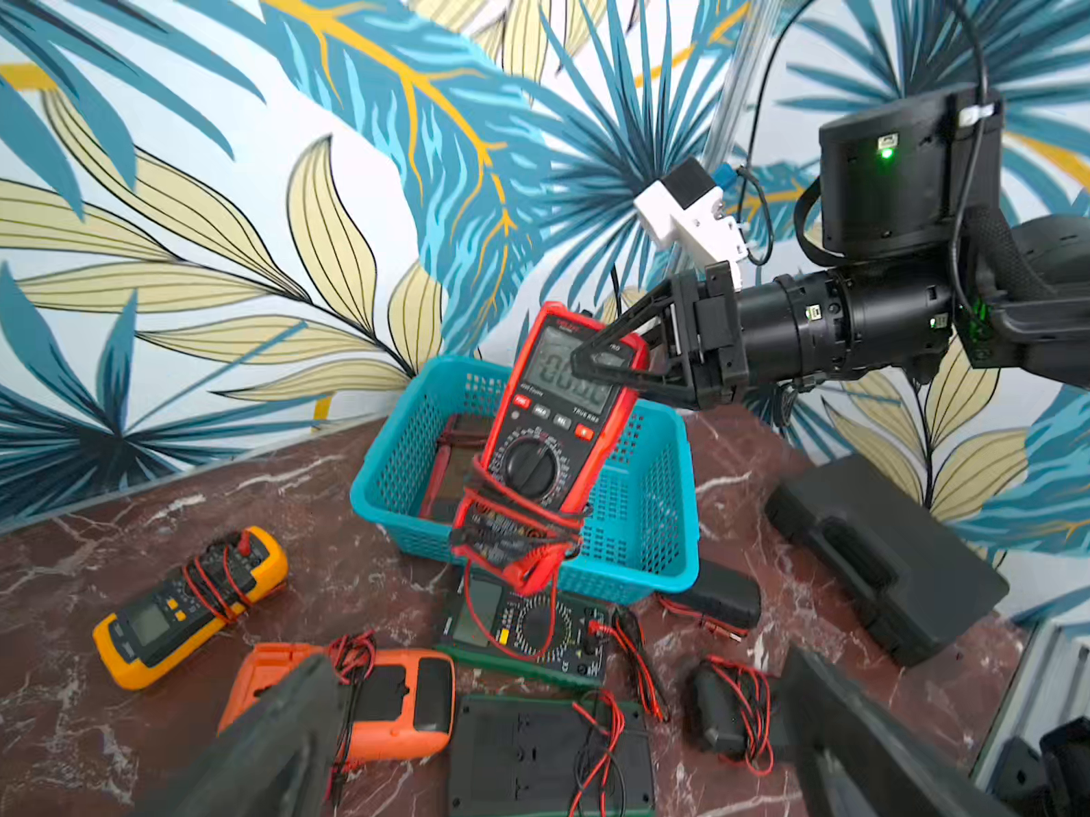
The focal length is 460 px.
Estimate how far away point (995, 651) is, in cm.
57.5
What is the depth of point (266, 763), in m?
0.074
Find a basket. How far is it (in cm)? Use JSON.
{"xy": [641, 526], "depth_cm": 59.2}
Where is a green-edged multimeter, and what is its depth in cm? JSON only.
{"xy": [514, 614], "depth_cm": 47.4}
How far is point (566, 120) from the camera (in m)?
0.631
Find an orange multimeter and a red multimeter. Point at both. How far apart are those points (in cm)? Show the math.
Orange multimeter: pixel (207, 592), depth ≈ 41.5 cm
Red multimeter: pixel (559, 423), depth ≈ 29.9 cm
Difference across the image ≈ 34.9 cm
Depth difference = 41.5 − 29.9 = 11.6 cm
Straight-line distance = √(difference across the image² + depth difference²) = √(34.9² + 11.6²) = 36.8 cm
